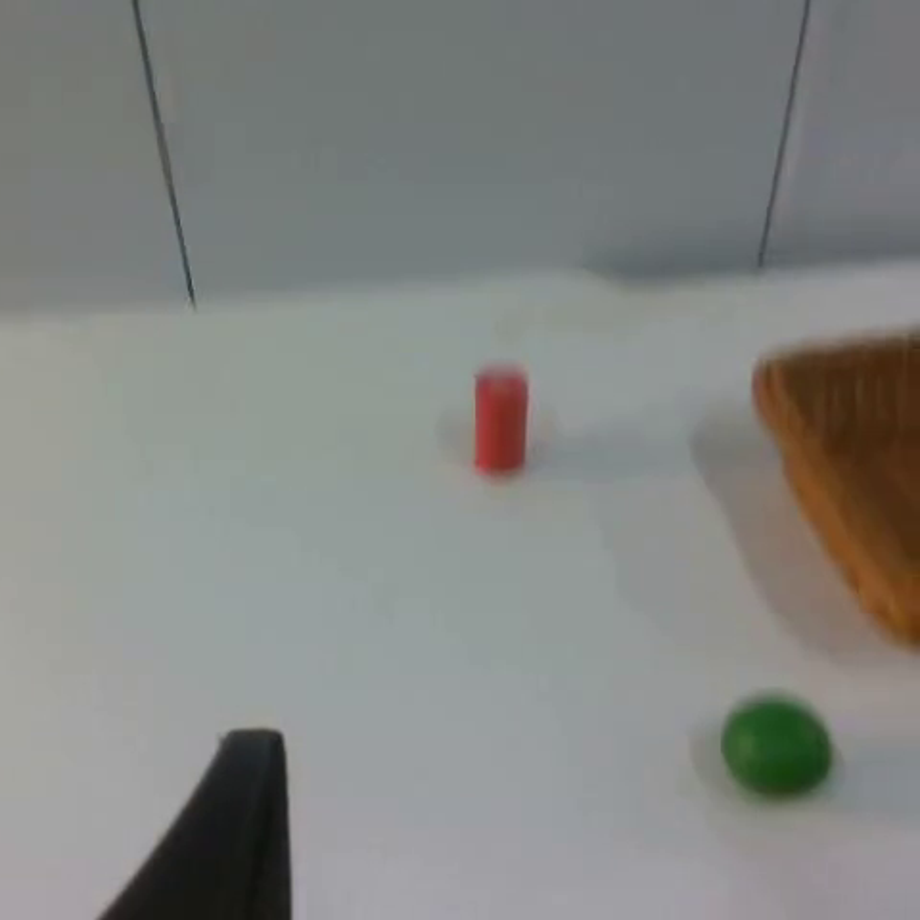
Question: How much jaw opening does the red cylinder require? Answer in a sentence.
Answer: The estimated width of the red cylinder is 1.2 inches.

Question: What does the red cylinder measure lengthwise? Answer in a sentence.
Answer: From one end to the other, the red cylinder is roughly 2.5 inches.

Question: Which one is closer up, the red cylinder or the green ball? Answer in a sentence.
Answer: Weighing the red cylinder against the green ball for camera distance, the nearer is the green ball.

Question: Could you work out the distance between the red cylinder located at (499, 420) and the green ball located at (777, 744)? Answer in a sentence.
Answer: The red cylinder and the green ball sit about 9.3 inches from each other.

